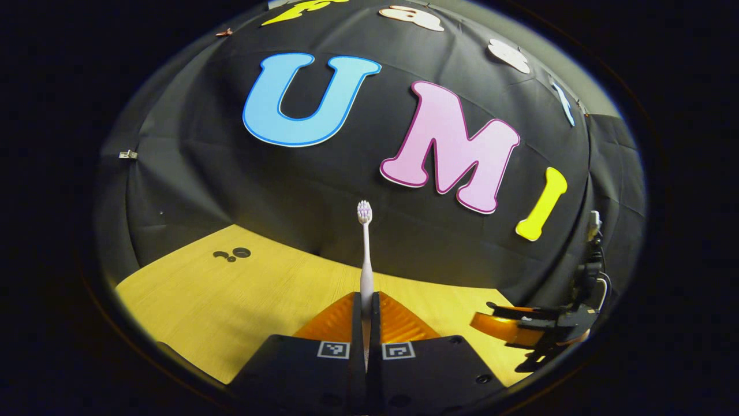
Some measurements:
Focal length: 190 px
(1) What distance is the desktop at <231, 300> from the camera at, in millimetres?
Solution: About 247 millimetres.
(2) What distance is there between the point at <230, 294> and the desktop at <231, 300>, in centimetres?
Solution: My estimate is 2 centimetres.
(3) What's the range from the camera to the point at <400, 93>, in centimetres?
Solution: That's 34 centimetres.
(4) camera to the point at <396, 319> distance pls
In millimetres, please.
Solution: Close to 96 millimetres.
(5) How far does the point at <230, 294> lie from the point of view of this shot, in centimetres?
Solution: The point at <230, 294> sits about 26 centimetres away.
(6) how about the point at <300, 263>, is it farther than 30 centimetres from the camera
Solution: Yes
